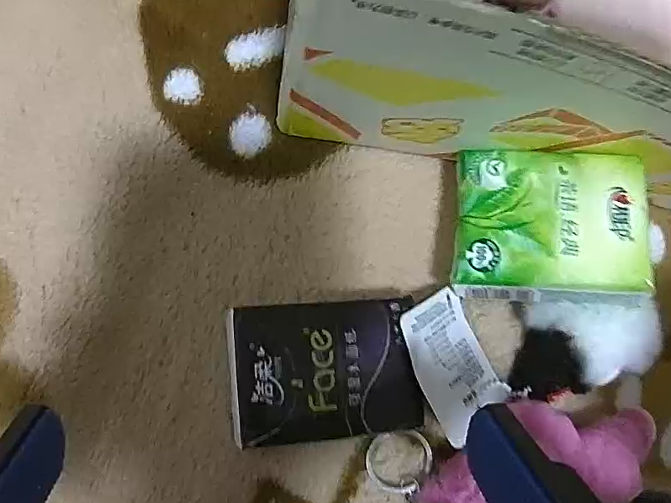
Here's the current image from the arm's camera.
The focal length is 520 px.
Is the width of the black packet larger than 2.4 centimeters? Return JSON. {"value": true}
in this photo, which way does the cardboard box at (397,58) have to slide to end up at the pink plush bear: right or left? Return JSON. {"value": "right"}
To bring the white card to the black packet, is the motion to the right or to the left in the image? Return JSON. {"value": "left"}
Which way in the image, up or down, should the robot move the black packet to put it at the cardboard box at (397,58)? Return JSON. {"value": "up"}
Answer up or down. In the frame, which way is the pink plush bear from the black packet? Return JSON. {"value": "down"}
